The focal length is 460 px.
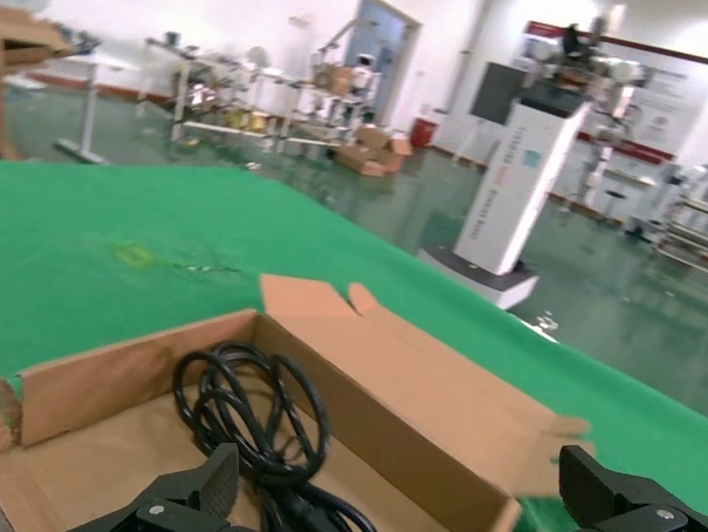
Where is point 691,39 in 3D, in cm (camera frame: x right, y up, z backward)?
(400.4, 269.2, -529.2)

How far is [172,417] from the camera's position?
32.3cm

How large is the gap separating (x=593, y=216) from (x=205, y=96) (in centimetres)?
498.0

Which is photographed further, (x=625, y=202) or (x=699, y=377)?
(x=625, y=202)

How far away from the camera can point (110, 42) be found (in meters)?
4.266

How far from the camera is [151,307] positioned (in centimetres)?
43.6

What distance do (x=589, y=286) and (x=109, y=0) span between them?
15.954 ft

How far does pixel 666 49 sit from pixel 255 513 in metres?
7.027

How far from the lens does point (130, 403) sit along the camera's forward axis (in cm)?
31.6

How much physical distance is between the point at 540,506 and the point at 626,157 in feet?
21.535

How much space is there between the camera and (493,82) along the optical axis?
5.878 meters

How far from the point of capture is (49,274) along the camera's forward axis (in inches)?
17.07

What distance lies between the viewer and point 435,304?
0.640 m

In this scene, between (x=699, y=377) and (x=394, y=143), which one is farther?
(x=394, y=143)

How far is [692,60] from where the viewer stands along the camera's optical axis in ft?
17.356

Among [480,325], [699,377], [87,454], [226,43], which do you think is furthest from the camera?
[226,43]

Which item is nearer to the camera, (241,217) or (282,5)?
(241,217)

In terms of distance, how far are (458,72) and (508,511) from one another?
7245mm

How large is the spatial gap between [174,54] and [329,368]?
185.35 inches

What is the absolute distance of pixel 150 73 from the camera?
4.662m

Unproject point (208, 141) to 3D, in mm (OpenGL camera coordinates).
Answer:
(-1411, 1214, -4481)

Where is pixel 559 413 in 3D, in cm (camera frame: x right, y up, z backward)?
(21.8, -15.5, -47.7)

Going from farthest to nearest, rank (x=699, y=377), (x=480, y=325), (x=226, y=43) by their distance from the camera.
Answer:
(x=226, y=43) > (x=699, y=377) > (x=480, y=325)
